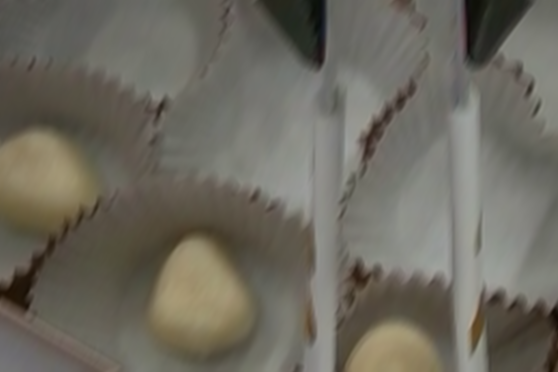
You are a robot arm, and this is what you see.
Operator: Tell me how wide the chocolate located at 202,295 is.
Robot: 2.8 centimetres
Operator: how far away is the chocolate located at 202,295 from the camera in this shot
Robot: 22.6 centimetres
